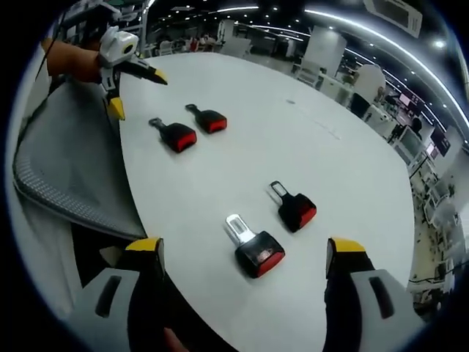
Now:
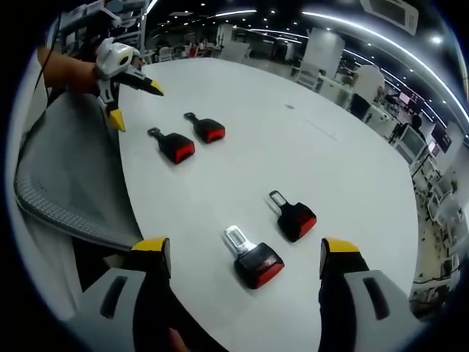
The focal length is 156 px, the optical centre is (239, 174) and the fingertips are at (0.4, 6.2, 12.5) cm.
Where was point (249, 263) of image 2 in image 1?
[250, 252]
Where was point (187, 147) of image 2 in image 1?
[189, 137]
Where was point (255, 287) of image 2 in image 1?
[256, 276]
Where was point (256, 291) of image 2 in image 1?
[257, 280]
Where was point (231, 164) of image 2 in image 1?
[233, 155]
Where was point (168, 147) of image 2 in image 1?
[169, 136]
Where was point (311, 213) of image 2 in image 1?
[312, 203]
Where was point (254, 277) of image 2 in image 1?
[255, 266]
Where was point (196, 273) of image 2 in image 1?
[196, 261]
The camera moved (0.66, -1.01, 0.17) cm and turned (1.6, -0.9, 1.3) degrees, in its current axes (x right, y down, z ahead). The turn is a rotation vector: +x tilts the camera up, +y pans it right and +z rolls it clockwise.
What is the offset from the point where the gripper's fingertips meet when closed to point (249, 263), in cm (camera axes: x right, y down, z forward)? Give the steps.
In image 1: (250, 252)
Lens distortion: too large to triangulate
Depth ~ 16.2 cm
Right of the camera ~ 1.2 cm
Down from the camera ~ 10.5 cm
From the fingertips = (right, down, depth) - fingertips = (1.2, 10.5, 16.2) - (0.4, 6.2, 12.5) = (0.8, 4.3, 3.7) cm
Between the fingers? no
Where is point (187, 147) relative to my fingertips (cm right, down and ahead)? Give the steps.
In image 1: (189, 137)
Lens distortion: small
Corrected for the turn = (189, 137) rotated by (-1.6, 0.9, -1.3) degrees = (191, 143)
Shift in x = 191 - 187 = 4 px, too small to triangulate
Depth ~ 27.8 cm
Right of the camera ~ -9.6 cm
Down from the camera ~ -5.1 cm
From the fingertips = (right, down, depth) - fingertips = (-9.6, -5.1, 27.8) - (0.4, 6.2, 12.5) = (-10.0, -11.3, 15.3) cm
Between the fingers? no
